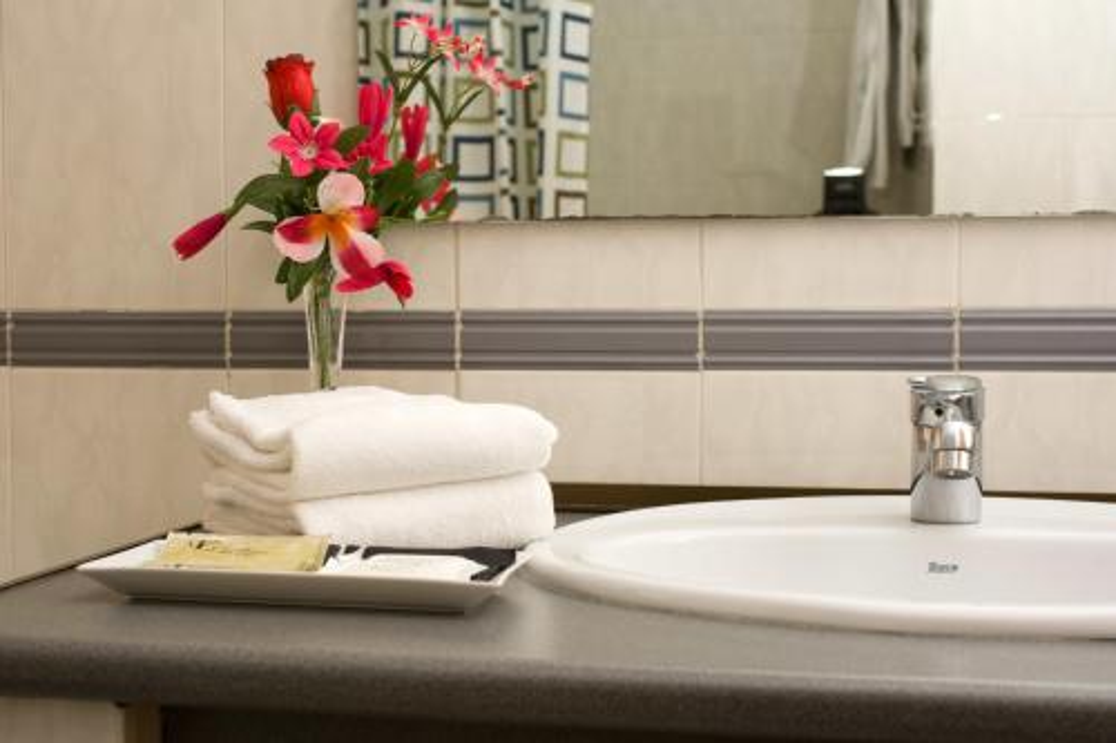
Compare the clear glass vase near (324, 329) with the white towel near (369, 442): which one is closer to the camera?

It's the white towel.

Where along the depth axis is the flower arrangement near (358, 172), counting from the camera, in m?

Maybe 1.446 metres.

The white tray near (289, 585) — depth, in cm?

Roughly 110.3 centimetres from the viewpoint.

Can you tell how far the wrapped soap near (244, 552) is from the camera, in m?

The depth is 1.136 metres.

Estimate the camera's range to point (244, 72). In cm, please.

About 158.6 centimetres.

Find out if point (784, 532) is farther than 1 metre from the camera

Yes.

